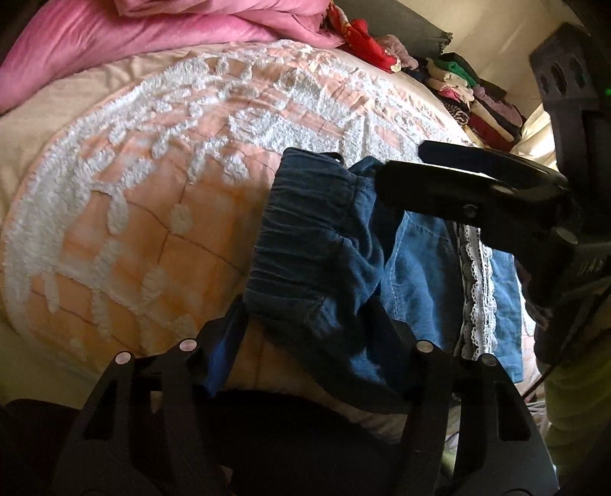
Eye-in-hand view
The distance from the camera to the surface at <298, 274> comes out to 93 millimeters.
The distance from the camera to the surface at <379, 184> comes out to 85 millimeters.
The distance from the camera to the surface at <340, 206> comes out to 102 millimeters.
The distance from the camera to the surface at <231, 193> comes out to 141 millimeters.
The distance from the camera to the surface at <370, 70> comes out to 687 millimeters.
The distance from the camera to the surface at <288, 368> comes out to 125 millimeters.
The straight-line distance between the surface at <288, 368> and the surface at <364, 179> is 114 millimeters.
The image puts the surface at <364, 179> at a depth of 112 millimeters.
